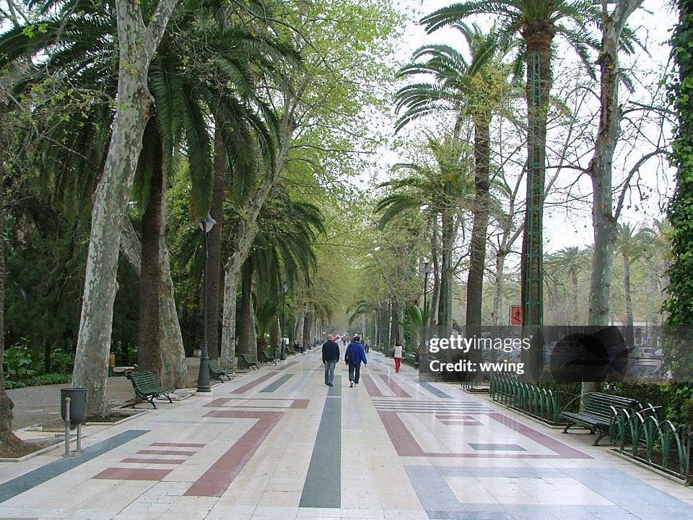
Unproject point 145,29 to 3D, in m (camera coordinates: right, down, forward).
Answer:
(-3.98, -4.55, 12.61)

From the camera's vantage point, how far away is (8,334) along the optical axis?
88.1ft

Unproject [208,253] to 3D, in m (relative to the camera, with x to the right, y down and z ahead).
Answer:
(-5.49, -0.24, 25.42)

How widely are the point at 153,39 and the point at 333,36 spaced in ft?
27.6

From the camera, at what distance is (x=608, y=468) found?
9.25m

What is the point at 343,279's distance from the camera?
60.9 m

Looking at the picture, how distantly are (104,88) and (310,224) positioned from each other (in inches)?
985

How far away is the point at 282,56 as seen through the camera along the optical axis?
17544 millimetres

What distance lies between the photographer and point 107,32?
15474 mm

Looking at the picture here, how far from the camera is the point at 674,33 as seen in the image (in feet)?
33.7

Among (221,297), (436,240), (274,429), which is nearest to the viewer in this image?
(274,429)

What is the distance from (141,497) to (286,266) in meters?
27.6

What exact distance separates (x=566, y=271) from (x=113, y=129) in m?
33.8

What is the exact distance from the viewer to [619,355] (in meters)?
15.3

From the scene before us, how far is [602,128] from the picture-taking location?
41.1 ft

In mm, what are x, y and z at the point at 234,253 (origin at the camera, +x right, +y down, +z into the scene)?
(-4966, -271, 28188)

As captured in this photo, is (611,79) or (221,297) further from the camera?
(221,297)

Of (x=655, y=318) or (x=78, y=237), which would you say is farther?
(x=655, y=318)

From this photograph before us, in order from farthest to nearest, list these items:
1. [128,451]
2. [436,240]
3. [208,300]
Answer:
1. [436,240]
2. [208,300]
3. [128,451]

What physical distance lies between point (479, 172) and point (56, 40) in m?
15.3

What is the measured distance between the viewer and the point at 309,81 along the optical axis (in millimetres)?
22092

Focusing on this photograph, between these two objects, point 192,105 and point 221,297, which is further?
point 221,297

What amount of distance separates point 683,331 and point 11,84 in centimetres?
1476
